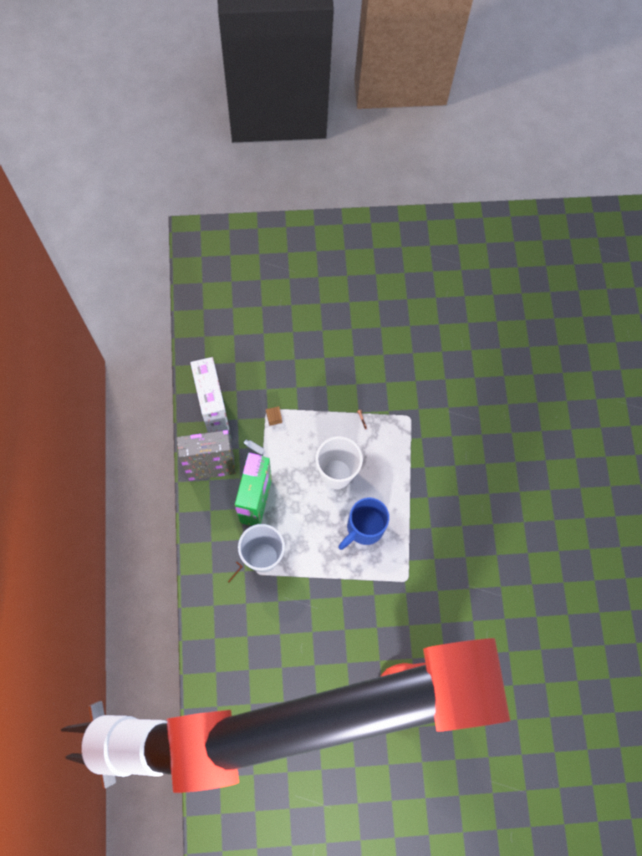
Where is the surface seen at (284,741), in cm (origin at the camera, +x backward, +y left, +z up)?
(-103.7, 4.1, -34.9)

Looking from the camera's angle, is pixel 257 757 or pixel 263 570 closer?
pixel 257 757

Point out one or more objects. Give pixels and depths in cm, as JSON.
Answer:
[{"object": "cup", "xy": [261, 547], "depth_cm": 166.0}, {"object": "mug", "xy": [366, 522], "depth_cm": 167.9}]

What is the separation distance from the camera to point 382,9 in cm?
246.4

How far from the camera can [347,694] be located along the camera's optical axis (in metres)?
1.02

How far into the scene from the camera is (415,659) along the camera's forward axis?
1.62 metres

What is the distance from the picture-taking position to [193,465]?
1603mm

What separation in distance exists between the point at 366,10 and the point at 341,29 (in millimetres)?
500

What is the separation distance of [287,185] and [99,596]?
4.329 ft

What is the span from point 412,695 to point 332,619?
0.67m

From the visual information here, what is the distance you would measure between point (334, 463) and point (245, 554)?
0.799 ft

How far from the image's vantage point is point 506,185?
2805mm

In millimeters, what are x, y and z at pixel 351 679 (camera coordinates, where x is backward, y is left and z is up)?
(-1604, -53, -434)

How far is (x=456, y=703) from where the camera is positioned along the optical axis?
3.089ft

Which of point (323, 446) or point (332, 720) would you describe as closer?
point (332, 720)

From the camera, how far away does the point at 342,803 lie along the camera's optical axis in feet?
5.07

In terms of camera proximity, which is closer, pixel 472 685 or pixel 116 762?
pixel 472 685

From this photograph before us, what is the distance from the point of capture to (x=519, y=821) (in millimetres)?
1545
